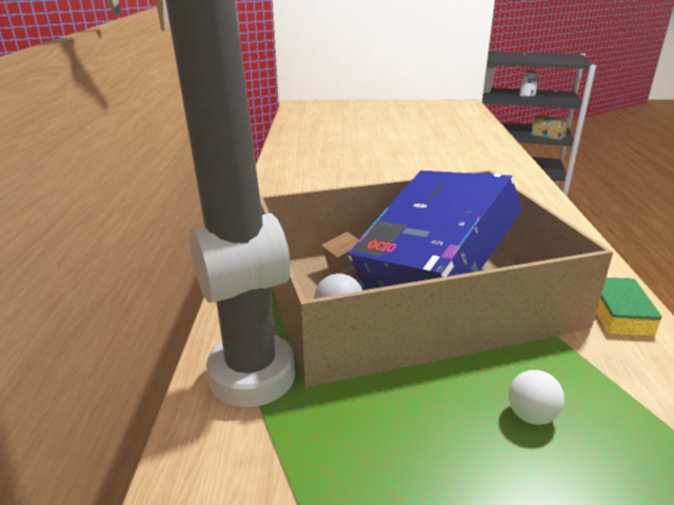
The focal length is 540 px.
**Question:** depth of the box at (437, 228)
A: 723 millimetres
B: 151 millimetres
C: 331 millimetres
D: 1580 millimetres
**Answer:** A

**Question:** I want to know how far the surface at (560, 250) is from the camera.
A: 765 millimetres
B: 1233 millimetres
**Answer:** A

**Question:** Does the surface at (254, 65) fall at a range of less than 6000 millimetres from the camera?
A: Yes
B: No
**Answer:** A

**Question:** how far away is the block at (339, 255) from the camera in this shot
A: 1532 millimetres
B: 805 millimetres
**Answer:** B

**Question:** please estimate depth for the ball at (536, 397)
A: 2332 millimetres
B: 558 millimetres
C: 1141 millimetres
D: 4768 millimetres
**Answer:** B

